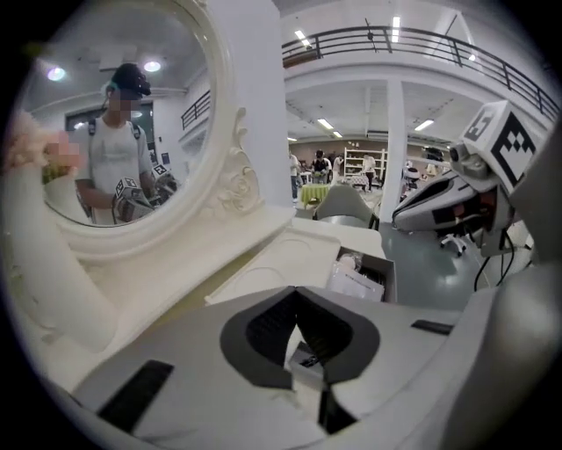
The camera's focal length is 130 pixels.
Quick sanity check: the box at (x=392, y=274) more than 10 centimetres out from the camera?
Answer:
yes
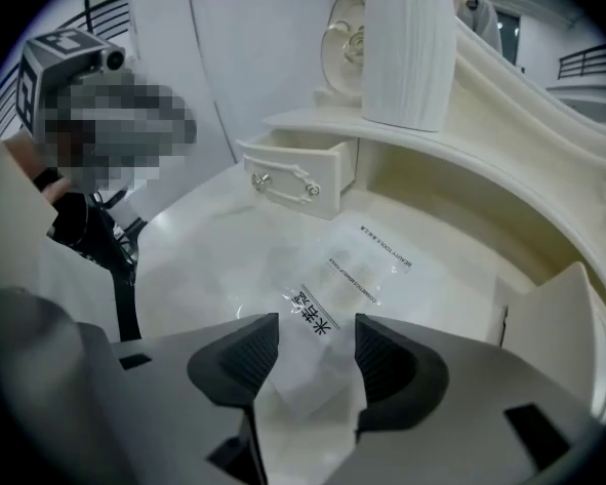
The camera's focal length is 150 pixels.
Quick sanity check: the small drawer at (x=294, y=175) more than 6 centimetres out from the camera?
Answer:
yes
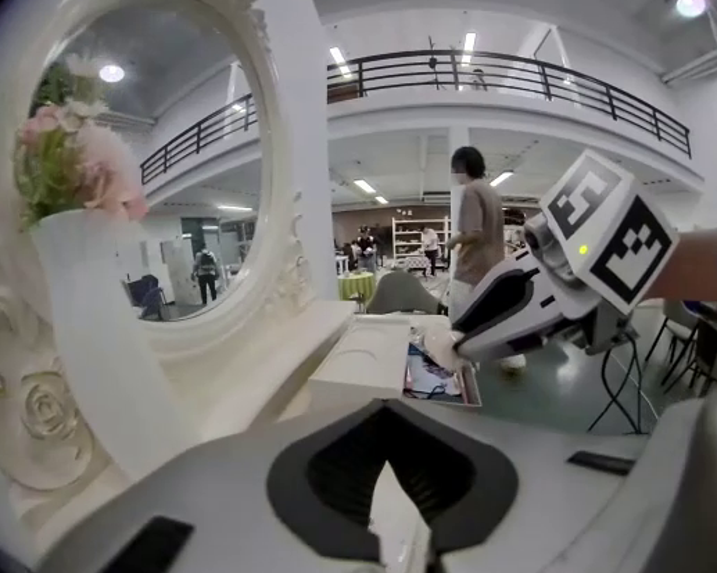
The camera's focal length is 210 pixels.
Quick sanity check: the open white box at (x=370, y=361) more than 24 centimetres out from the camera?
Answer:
yes
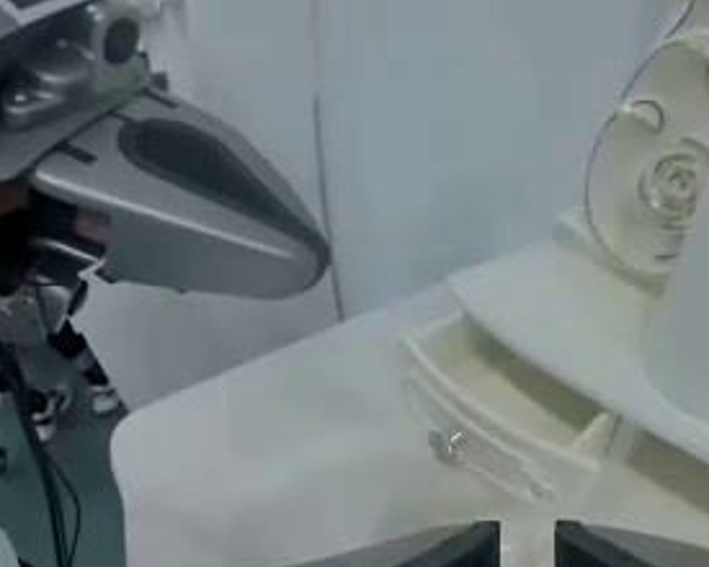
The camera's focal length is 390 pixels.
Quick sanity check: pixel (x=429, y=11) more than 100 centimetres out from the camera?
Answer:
no
